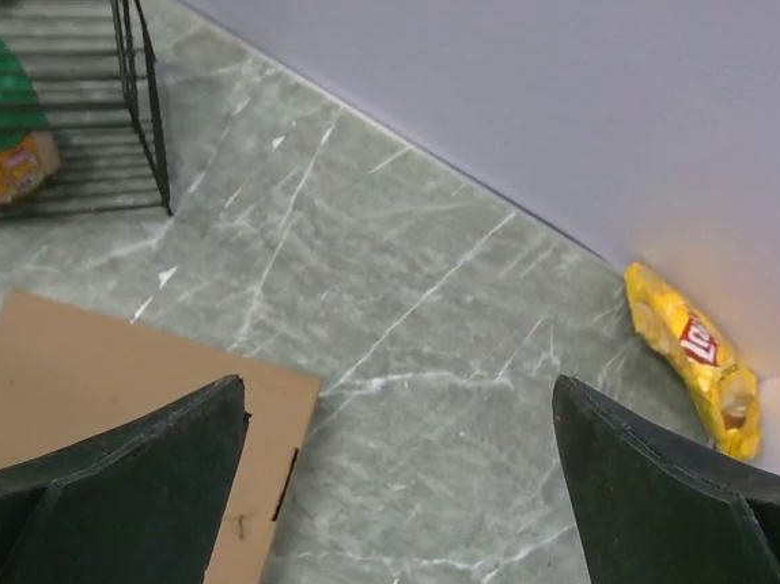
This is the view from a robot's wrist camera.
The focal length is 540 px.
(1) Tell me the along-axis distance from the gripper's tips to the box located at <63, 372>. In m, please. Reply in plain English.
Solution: The forward distance from the fingertips along the gripper's axis to the box located at <63, 372> is 0.155m.
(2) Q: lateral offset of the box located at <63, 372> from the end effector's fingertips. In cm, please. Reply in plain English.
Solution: To be in line with the box located at <63, 372>, the fingertips should slide 27.6cm left.
